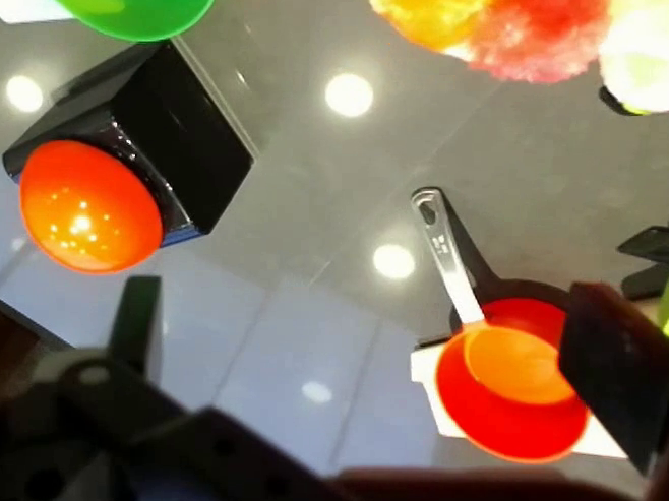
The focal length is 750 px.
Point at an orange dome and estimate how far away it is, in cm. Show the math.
Location: (89, 210)
Edge pixels: (21, 172), (155, 249)
Span in pixels = sqrt((155 - 21)**2 + (249 - 172)**2) = 155 px
Actual span ~ 8.6 cm
Distance from the camera = focal length * actual span / span in pixels = 750 * 8.6 / 155 = 41.6 cm
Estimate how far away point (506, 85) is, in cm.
37.6
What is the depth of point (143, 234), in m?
0.408
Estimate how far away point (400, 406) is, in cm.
58.0
